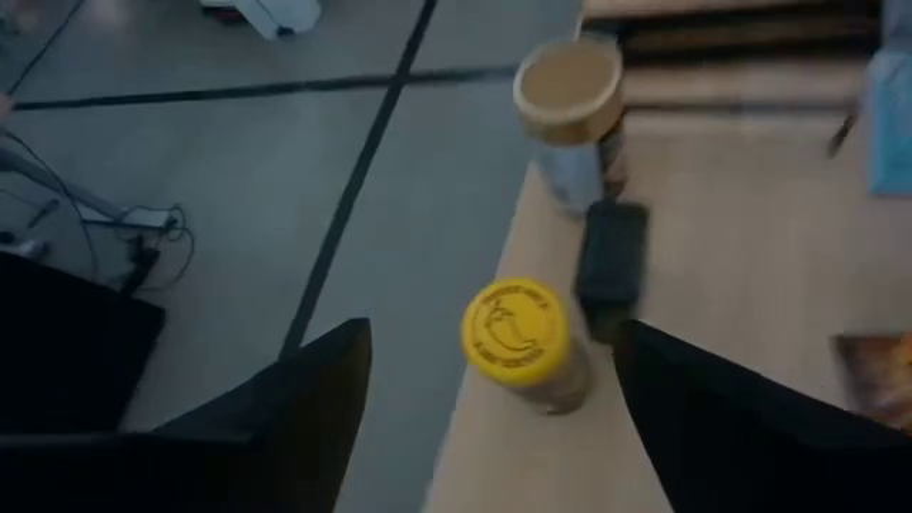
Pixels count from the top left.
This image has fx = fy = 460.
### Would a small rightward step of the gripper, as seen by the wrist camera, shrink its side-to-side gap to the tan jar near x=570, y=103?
yes

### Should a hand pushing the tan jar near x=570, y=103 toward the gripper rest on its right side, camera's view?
yes

